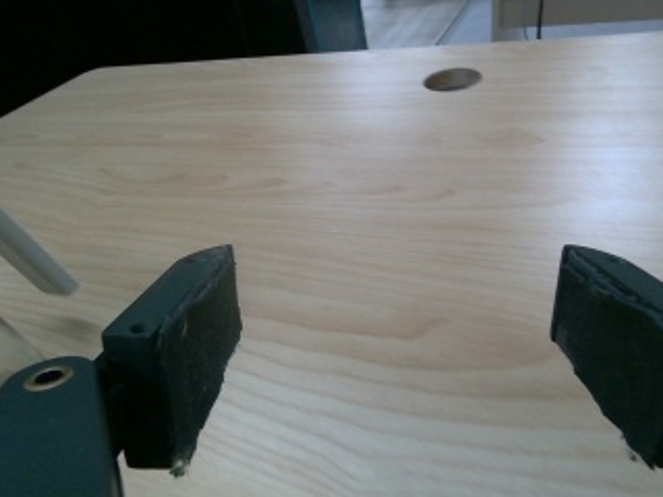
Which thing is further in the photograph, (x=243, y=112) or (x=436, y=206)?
(x=243, y=112)

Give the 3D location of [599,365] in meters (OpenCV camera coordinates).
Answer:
(0.049, 0.021, 0.078)

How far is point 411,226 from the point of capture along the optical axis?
24.6 centimetres

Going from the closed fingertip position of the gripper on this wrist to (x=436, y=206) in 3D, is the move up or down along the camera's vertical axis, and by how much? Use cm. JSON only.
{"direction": "up", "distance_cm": 3.1}

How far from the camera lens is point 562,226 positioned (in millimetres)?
219

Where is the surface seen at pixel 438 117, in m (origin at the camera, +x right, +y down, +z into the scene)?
(0.080, -0.098, 0.332)

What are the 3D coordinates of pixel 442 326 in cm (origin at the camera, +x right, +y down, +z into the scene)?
(4.8, 3.4, 19.3)

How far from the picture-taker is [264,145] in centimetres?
35.8

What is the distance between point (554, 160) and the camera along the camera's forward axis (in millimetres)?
260

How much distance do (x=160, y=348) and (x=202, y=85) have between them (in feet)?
1.613

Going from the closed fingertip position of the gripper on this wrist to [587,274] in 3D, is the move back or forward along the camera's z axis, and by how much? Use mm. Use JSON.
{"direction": "back", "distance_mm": 29}

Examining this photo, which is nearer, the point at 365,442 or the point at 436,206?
the point at 365,442

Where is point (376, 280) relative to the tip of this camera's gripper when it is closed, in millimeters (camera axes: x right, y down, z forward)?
(6, 9, 110)

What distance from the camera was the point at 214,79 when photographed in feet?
1.676

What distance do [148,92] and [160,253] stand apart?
0.323 m

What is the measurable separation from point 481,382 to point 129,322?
0.456 feet

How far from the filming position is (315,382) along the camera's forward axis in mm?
187

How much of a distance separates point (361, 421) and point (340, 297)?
65 mm

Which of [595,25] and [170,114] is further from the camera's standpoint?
[595,25]

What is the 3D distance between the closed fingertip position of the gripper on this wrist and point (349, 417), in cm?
8.5

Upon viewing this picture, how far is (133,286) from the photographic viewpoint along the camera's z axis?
0.263 m

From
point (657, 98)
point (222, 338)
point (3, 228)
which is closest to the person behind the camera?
point (222, 338)

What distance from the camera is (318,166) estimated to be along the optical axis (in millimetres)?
316

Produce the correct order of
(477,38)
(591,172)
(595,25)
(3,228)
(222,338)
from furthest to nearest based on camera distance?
(477,38)
(595,25)
(591,172)
(3,228)
(222,338)

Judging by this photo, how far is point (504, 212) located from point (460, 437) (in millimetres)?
127

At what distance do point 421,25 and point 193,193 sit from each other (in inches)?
96.50

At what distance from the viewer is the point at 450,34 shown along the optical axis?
222.0 cm
